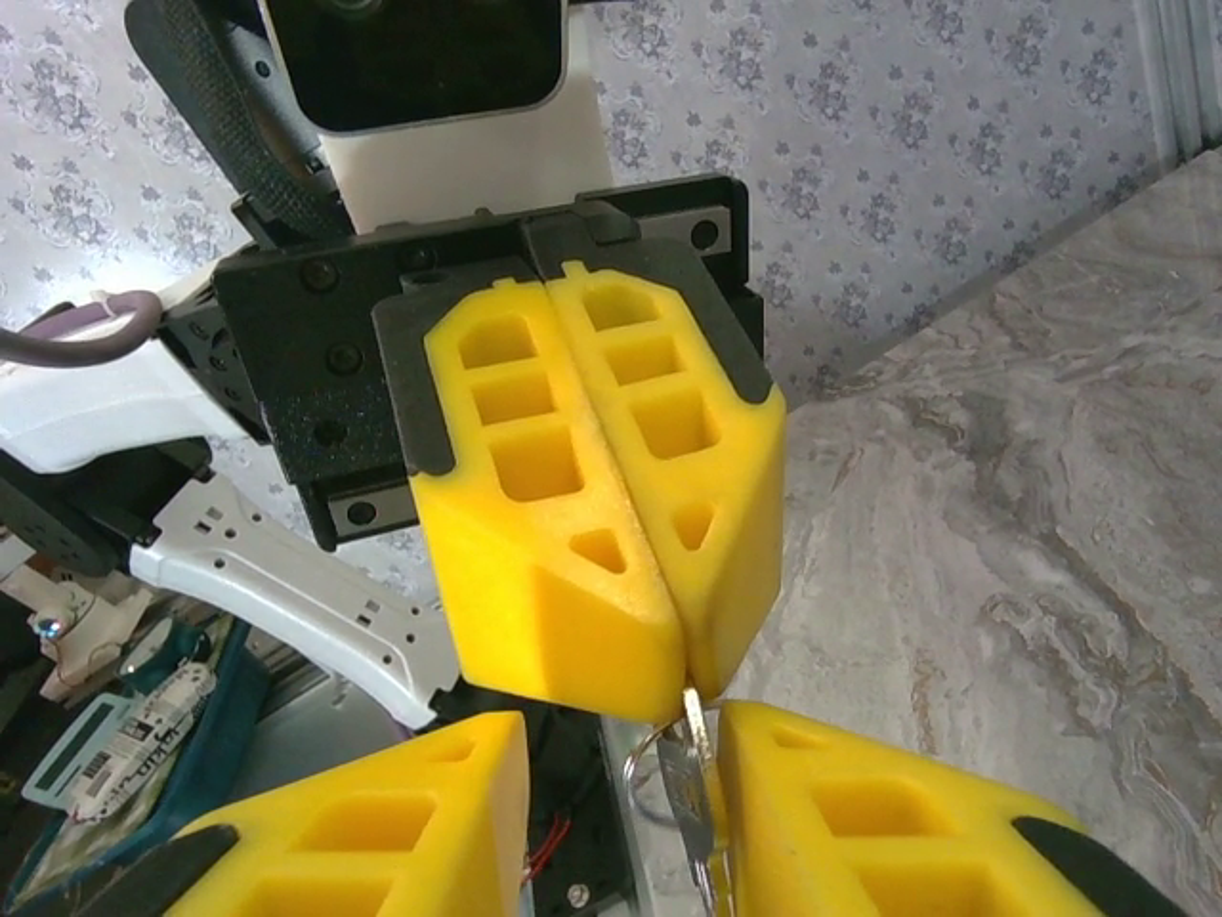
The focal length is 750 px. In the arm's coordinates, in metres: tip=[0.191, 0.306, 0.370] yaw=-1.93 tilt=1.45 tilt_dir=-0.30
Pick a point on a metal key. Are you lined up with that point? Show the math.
Metal key: pixel (707, 822)
Going straight down, the gripper lands at: (621, 741)
Error right in the image ≈ 0.008 m
Error up in the image ≈ -0.011 m
Image right, in the arm's axes = (cos(yaw), sin(yaw)) = (cos(-1.93), sin(-1.93)) = (-0.352, -0.936)
Image up, in the arm's axes = (-sin(yaw), cos(yaw)) = (0.936, -0.352)
Move = error right * image right + error up * image up = 0.008 * (-0.352, -0.936) + (-0.011) * (0.936, -0.352) = (-0.013, -0.004) m
Target = tip + move = (0.191, 0.306) + (-0.013, -0.004) = (0.178, 0.302) m
Length of the move = sqrt((-0.013)^2 + (-0.004)^2) = 0.014 m
Lined up (within 0.02 m)? 0.014 < 0.02, so yes
